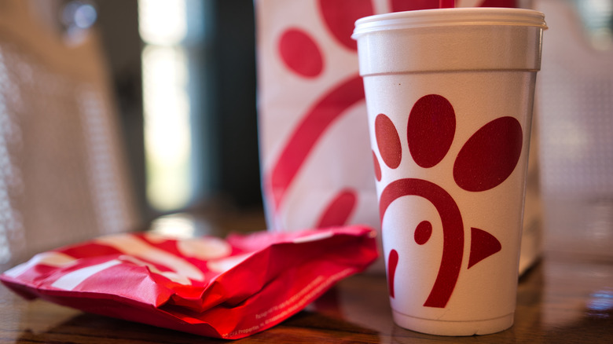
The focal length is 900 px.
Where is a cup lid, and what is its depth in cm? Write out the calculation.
Location: (449, 18)
Endpoints: (356, 23), (543, 15)
Apparent size = sqrt((543 - 356)**2 + (23 - 15)**2) = 187 px
Actual size ~ 9.5 cm
Distance = focal length * actual size / apparent size = 900 * 9.5 / 187 = 45.7 cm
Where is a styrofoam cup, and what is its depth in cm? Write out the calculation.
Location: (452, 159)
Endpoints: (449, 10), (452, 333)
Apparent size = sqrt((452 - 449)**2 + (333 - 10)**2) = 323 px
Actual size ~ 16.7 cm
Distance = focal length * actual size / apparent size = 900 * 16.7 / 323 = 46.5 cm
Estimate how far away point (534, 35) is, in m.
0.467
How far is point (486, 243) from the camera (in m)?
0.469
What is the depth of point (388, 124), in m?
0.475
